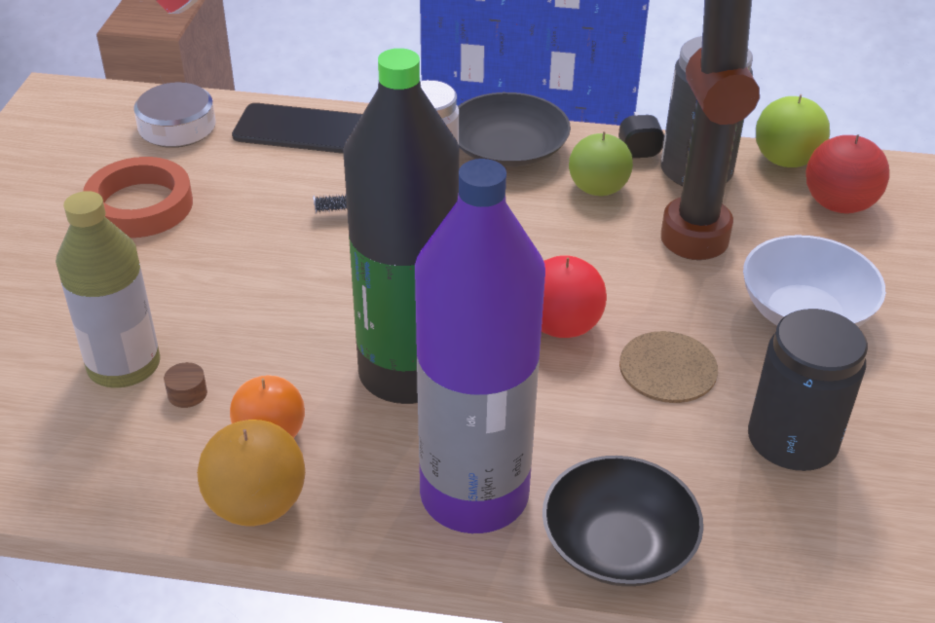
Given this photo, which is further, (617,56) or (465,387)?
(617,56)

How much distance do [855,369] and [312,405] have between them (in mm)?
445

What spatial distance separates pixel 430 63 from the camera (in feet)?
7.86

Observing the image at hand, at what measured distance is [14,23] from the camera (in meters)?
3.08

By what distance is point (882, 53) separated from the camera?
3.03 meters

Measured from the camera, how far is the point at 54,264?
3.842 feet

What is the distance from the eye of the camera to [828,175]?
1204 millimetres

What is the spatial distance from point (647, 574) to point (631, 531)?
44 mm

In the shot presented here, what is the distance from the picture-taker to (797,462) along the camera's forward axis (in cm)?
97.5

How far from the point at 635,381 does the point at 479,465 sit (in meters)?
0.23

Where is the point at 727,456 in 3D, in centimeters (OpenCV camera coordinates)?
(21.5, 12.0, 100.0)

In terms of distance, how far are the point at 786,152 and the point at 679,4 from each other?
2.05m

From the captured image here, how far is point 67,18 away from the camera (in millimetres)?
3104

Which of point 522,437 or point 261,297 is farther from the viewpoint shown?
point 261,297

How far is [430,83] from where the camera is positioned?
1.23 m

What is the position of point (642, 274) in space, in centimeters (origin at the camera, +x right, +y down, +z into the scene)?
(16.9, -3.5, 117.0)

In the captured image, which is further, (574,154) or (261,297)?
(574,154)

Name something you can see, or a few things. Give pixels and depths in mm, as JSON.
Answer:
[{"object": "charger", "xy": [642, 135], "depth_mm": 1293}, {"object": "phone", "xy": [295, 127], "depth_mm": 1337}]
